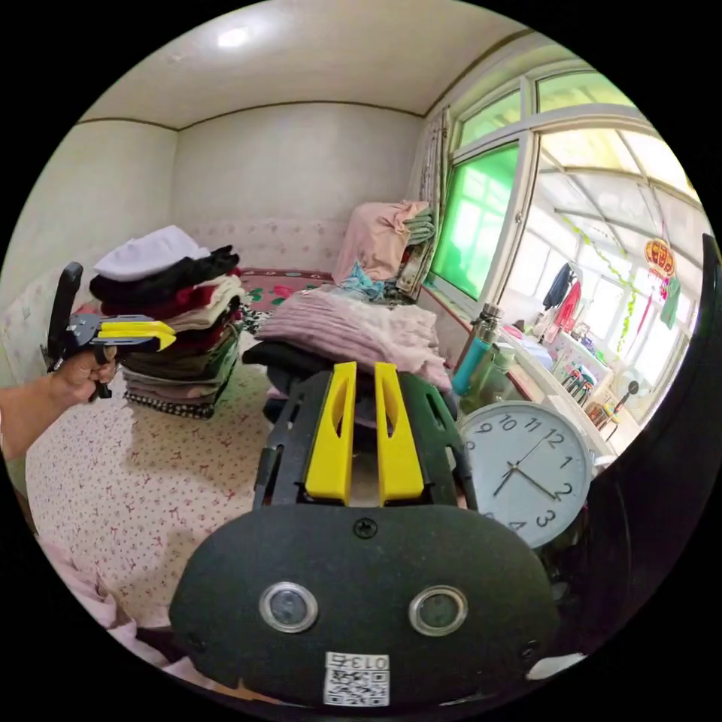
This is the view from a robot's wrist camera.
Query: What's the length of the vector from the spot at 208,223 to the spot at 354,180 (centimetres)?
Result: approximately 175.9 cm
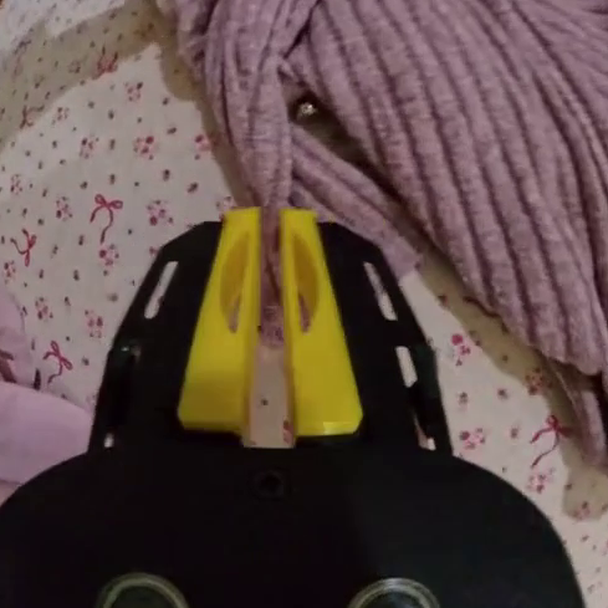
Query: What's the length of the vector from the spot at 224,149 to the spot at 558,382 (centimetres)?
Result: approximately 22.7 cm
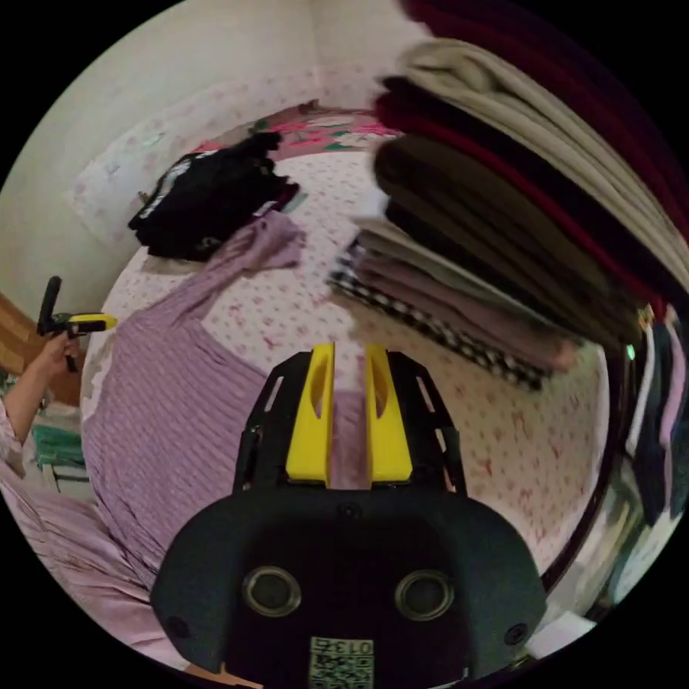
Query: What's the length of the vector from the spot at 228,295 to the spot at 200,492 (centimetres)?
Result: approximately 31.3 cm
